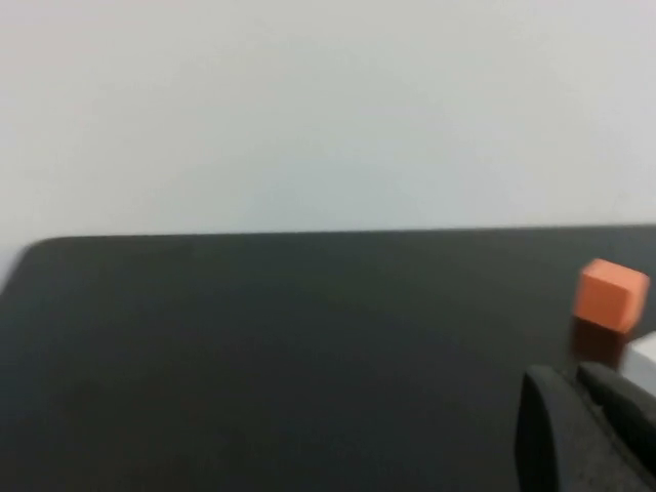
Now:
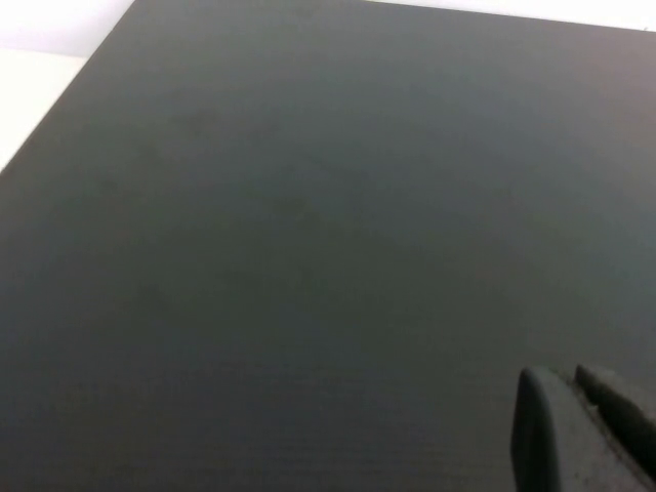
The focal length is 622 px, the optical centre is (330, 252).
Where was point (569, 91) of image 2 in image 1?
[419, 309]
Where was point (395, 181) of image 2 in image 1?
[269, 436]
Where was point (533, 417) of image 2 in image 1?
on the gripper
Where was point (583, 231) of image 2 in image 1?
[443, 462]
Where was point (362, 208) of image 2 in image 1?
[238, 474]
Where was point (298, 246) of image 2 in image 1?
out of view
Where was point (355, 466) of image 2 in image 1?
out of view
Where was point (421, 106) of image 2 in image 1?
[291, 345]
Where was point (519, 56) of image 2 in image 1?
[374, 278]
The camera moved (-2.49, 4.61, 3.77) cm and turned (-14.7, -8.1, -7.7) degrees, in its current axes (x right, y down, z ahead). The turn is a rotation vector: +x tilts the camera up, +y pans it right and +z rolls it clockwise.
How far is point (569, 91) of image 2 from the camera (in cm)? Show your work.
Same point in image 1: (419, 309)
Lens distortion: small
Corrected for the turn = (419, 309) rotated by (14.7, 8.1, 7.7) degrees = (515, 166)
Disparity in y = 166 - 91 = 75 px
Pixels from centre = 166 - 252 = -86 px
Depth = (focal length * move down - pixels from centre * move ahead) / disparity = (622 * 4.61 - (-86) * 3.77) / 75 = (2867.42 - (-324.22)) / 75 = 3191.64 / 75 = 42.6 cm
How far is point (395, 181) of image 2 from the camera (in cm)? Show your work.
Same point in image 1: (269, 436)
Lens distortion: small
Corrected for the turn = (269, 436) rotated by (14.7, 8.1, 7.7) degrees = (345, 267)
Disparity in y = 267 - 181 = 86 px
Pixels from centre = 267 - 252 = 15 px
Depth = (focal length * move down - pixels from centre * move ahead) / disparity = (622 * 4.61 - 15 * 3.77) / 86 = (2867.42 - 56.55) / 86 = 2810.87 / 86 = 32.7 cm
